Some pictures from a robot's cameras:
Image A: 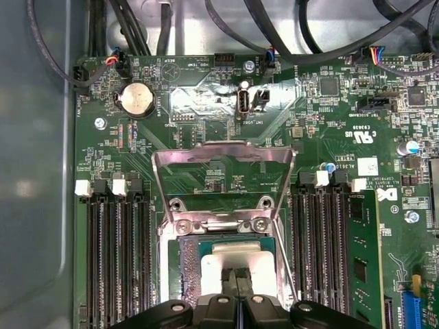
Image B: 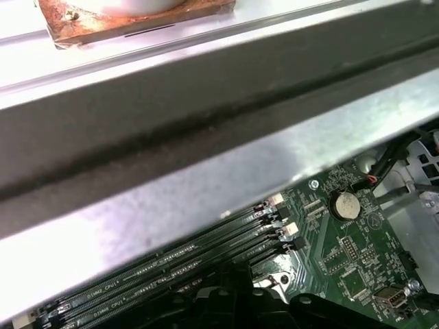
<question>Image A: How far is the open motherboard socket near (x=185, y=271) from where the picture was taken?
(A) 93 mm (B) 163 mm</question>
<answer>(B) 163 mm</answer>
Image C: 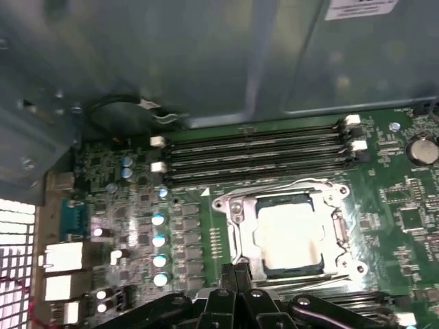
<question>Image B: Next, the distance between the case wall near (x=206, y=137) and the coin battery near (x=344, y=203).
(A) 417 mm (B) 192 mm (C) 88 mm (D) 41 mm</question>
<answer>(B) 192 mm</answer>
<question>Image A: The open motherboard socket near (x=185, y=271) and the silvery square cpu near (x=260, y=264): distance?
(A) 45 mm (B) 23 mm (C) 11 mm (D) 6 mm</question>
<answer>(A) 45 mm</answer>
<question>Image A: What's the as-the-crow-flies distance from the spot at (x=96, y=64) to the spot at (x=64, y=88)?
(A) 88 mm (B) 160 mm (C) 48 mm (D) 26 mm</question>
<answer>(D) 26 mm</answer>
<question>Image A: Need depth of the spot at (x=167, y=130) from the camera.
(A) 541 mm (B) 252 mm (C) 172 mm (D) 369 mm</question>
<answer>(C) 172 mm</answer>
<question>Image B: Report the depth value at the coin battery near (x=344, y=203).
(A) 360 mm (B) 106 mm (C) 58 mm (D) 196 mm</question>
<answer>(D) 196 mm</answer>
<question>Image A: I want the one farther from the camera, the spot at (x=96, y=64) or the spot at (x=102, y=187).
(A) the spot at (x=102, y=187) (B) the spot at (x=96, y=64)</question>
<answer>(B) the spot at (x=96, y=64)</answer>
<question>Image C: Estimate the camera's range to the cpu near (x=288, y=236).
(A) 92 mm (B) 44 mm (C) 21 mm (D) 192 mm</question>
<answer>(D) 192 mm</answer>
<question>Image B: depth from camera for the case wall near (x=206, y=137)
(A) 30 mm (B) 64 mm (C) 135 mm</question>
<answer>(A) 30 mm</answer>
